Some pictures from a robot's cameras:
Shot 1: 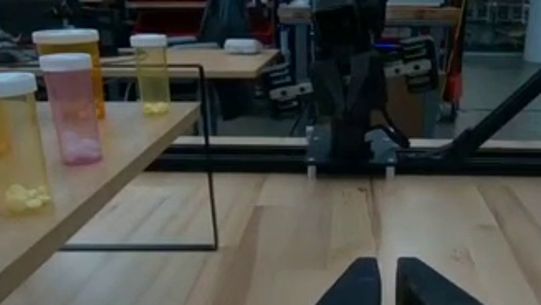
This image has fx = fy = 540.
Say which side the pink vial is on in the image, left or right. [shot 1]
left
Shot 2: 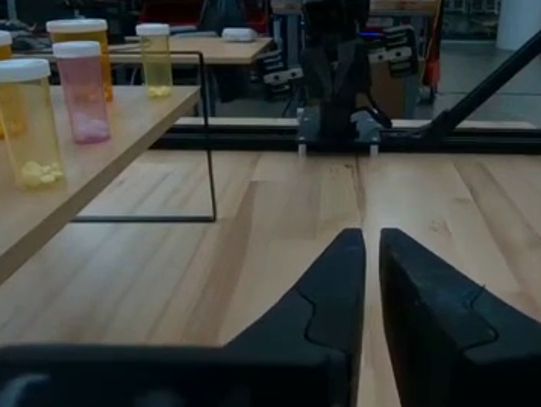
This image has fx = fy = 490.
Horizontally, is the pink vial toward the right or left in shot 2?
left
